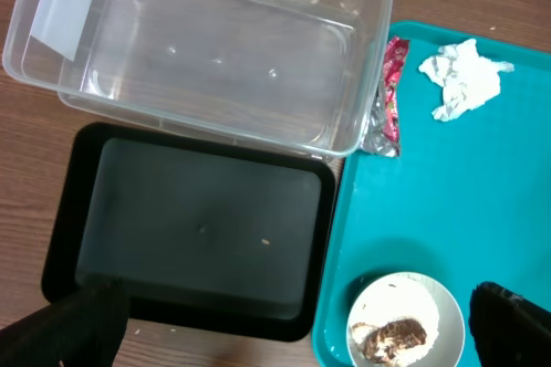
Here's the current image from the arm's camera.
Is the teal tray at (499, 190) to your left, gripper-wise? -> Nope.
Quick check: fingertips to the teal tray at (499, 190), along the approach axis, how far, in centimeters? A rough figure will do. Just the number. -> 30
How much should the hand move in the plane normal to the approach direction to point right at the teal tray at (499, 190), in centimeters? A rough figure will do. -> 24 to the right / 14 down
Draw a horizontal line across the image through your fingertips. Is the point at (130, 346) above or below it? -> Below.
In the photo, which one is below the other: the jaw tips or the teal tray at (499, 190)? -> The jaw tips.
